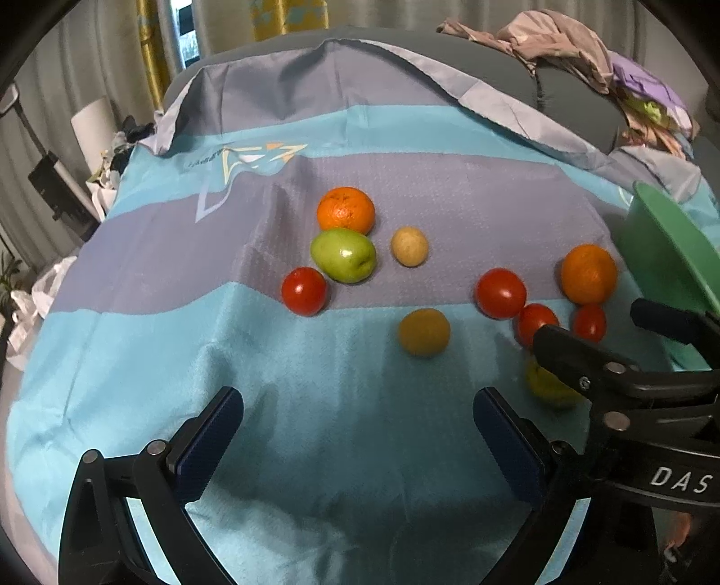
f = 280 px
> With the gripper fingers opening to 2 cm, is the green mango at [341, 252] too wide to fit between them?
Options: Yes | No
Yes
> I'm curious, is the small yellow fruit at [423, 332] narrower than 4 cm?
Options: Yes | No
Yes
> which direction does the green mango need to be dragged to reach the red tomato at [501, 293], right or left?
Options: left | right
right
> How must the green mango at [341, 252] translate in the camera frame (left/right, up/down, forward/back) to arrive where the small yellow fruit at [423, 332] is?
Options: 4.2 cm right, 4.4 cm up and 2.7 cm back | 4.2 cm left, 4.4 cm up and 2.7 cm back | 4.2 cm left, 4.4 cm down and 2.7 cm back | 4.2 cm right, 4.4 cm down and 2.7 cm back
4.2 cm right, 4.4 cm down and 2.7 cm back
